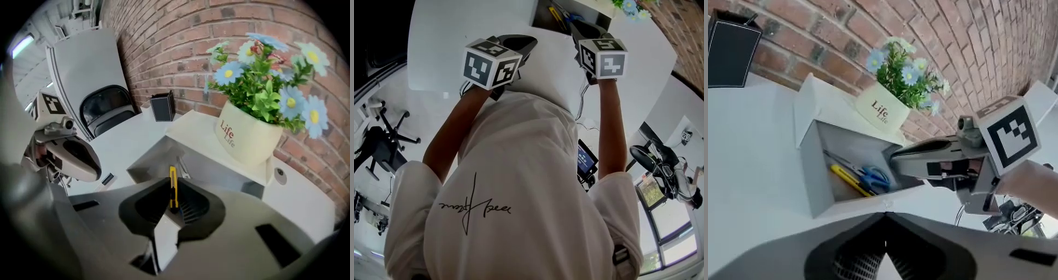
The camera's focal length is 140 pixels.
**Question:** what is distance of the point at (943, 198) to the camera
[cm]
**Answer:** I'd estimate 48 cm.

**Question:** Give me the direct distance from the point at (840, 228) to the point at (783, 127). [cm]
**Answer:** ~22 cm

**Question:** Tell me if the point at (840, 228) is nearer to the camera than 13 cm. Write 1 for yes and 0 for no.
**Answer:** 1

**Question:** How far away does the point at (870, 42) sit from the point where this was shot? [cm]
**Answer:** About 33 cm.

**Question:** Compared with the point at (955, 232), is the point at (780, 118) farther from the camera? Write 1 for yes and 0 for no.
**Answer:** 1

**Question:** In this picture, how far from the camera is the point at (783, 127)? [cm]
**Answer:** Roughly 22 cm.

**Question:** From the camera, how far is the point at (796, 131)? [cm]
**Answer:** I'd estimate 23 cm.

